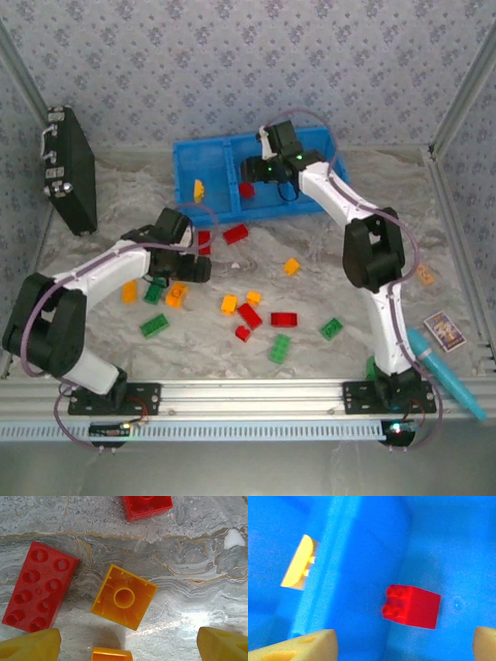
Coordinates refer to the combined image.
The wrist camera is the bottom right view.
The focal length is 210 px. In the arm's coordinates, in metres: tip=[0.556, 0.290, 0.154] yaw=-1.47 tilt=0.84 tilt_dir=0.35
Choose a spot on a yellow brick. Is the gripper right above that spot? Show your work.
Yellow brick: at (300, 563)
Going straight down, the gripper lands at: (439, 638)
Gap right in the picture ≈ -0.145 m
Gap up in the picture ≈ 0.081 m
Picture right, in the arm's axes = (cos(yaw), sin(yaw)) = (cos(-1.47), sin(-1.47)) = (0.101, -0.995)
Picture up, in the arm's axes = (-sin(yaw), cos(yaw)) = (0.995, 0.101)
Move = gap right × picture right + gap up × picture up = -0.145 × (0.101, -0.995) + 0.081 × (0.995, 0.101) = (0.066, 0.152) m
Goal = tip + move = (0.556, 0.290) + (0.066, 0.152) = (0.622, 0.442) m
Distance to move = √(0.066² + 0.152²) = 0.166 m
Lined up (within 0.02 m)? 0.166 ≥ 0.02, so no
